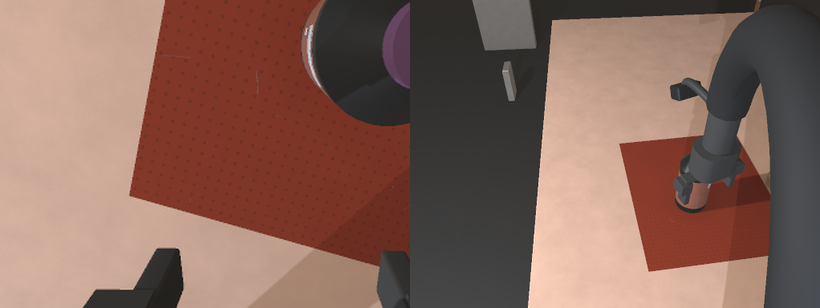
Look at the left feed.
Seen from the camera, the spot at (233, 114) lies at a depth of 30 cm.
In camera coordinates, the spot at (104, 120) has a depth of 32 cm.
The camera is separated from the spot at (129, 85) by 31 cm.
From the viewpoint of this photo, the spot at (285, 283) is 33 cm away.
